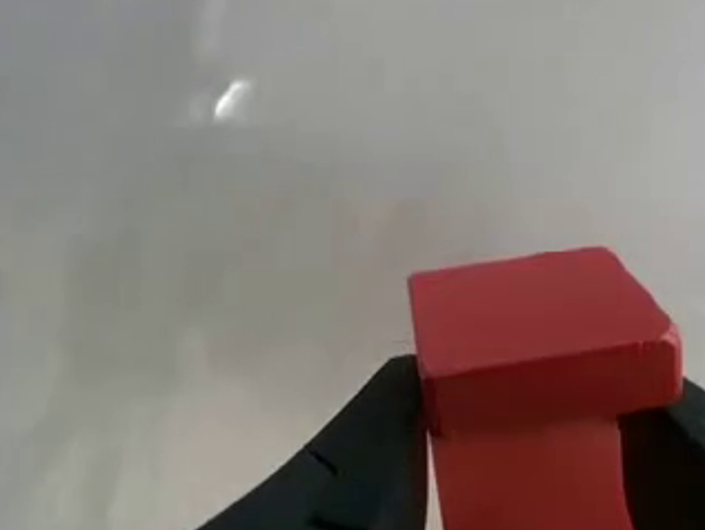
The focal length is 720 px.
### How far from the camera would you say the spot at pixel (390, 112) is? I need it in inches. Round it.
6 inches

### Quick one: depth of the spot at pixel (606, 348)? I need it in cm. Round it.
8 centimeters

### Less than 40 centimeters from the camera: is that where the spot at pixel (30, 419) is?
yep

